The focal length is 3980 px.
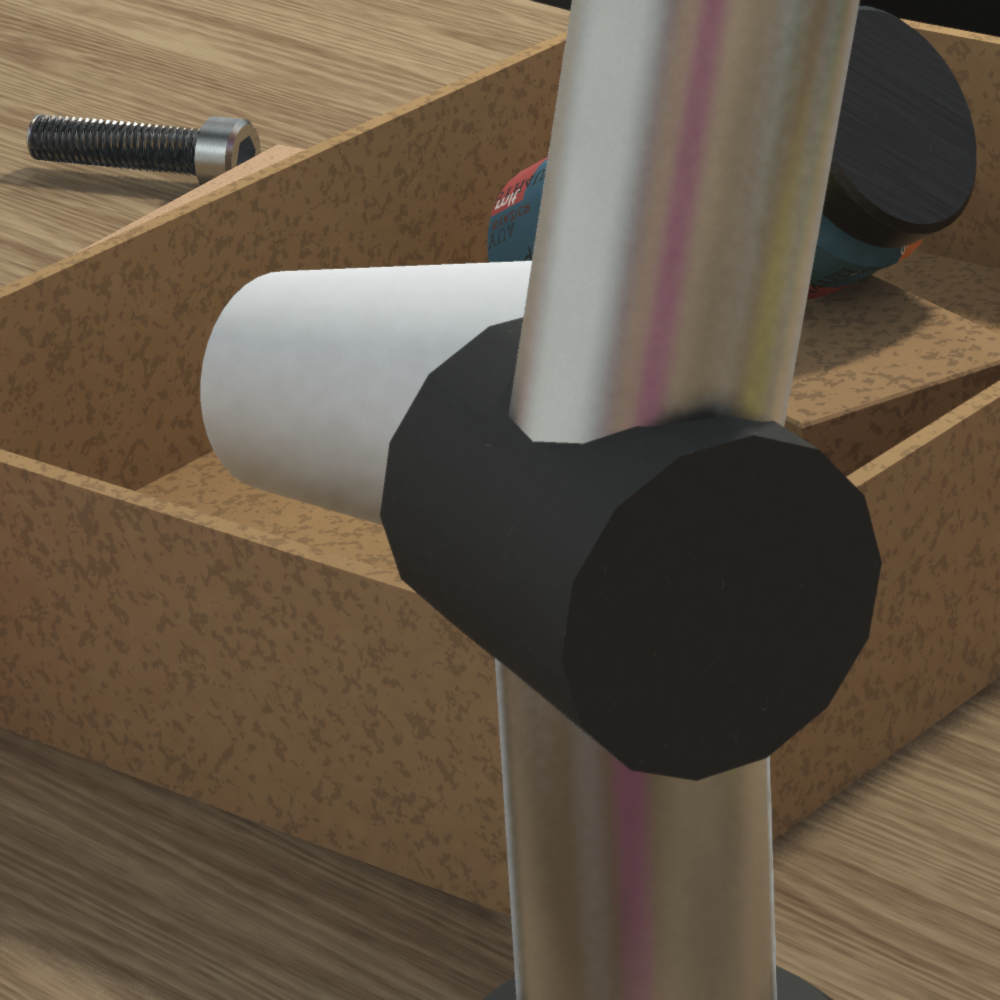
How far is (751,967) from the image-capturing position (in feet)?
2.460

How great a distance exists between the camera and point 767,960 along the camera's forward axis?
2.475ft

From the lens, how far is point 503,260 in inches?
43.67

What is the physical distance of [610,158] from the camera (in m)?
0.685

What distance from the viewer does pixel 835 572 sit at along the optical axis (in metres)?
0.708

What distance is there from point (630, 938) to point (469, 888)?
6.37 inches

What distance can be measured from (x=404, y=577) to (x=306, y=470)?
19.8 cm

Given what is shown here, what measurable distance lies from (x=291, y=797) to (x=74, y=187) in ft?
1.494

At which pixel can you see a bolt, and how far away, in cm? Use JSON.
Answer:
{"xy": [145, 144], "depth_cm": 132.0}

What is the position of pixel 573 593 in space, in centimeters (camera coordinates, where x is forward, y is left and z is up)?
(68.3, -1.3, -1.6)

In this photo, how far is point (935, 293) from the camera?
119.6 cm

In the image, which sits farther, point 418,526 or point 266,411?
point 266,411

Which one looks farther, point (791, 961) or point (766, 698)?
point (791, 961)

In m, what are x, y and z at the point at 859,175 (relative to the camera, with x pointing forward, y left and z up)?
(1.028, -0.093, 0.084)

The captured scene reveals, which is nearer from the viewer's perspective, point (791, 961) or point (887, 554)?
point (791, 961)

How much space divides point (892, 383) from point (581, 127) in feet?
1.124

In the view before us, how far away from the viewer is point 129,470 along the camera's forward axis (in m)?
1.095

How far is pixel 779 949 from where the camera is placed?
0.871m
